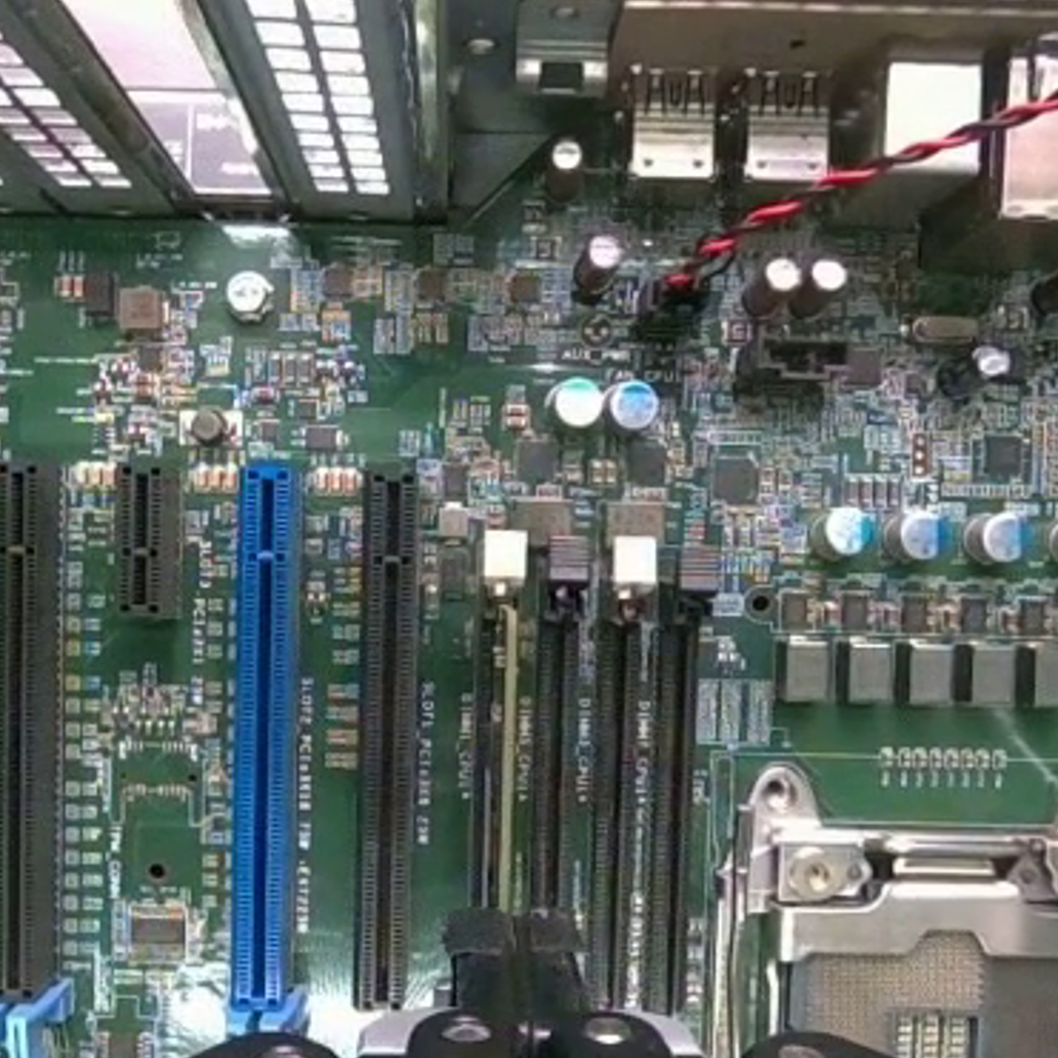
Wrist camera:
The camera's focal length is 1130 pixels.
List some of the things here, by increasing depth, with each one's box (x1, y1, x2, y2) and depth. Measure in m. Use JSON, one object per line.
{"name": "silver cylindrical capacitor", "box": [739, 257, 801, 322], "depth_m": 0.180}
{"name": "silver cylindrical capacitor", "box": [961, 510, 1024, 567], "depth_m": 0.185}
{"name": "silver cylindrical capacitor", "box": [881, 508, 944, 565], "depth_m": 0.185}
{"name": "black RAM slot", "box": [114, 462, 185, 622], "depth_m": 0.186}
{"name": "silver cylindrical capacitor", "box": [810, 505, 873, 562], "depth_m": 0.186}
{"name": "blue PCIe slot", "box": [228, 462, 305, 1032], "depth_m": 0.187}
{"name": "black PCIe slot", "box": [354, 468, 419, 1010], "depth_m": 0.191}

